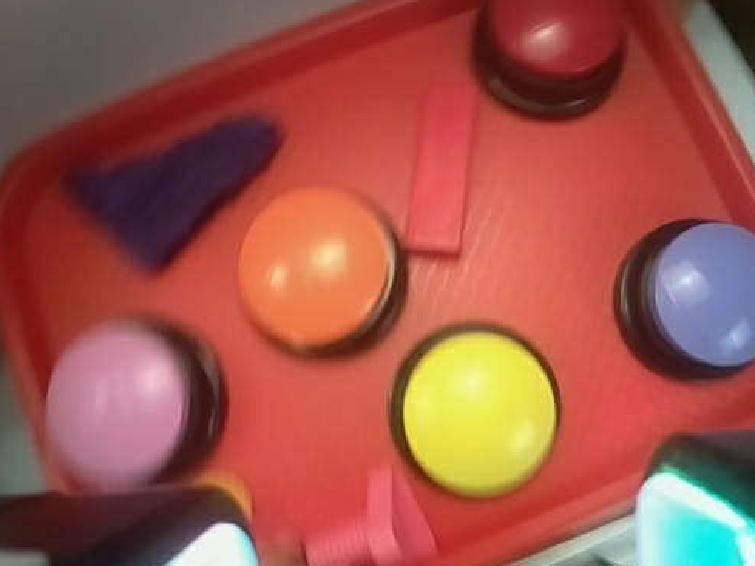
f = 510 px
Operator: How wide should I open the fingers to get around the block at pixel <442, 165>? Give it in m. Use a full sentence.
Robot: Side to side, the width of the block at pixel <442, 165> is about 0.028 m.
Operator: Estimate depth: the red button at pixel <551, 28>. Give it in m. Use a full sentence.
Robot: In camera coordinates, the red button at pixel <551, 28> has a depth of 0.254 m.
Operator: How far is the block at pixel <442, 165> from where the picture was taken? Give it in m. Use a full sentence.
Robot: The range from the camera to the block at pixel <442, 165> is 0.273 m.
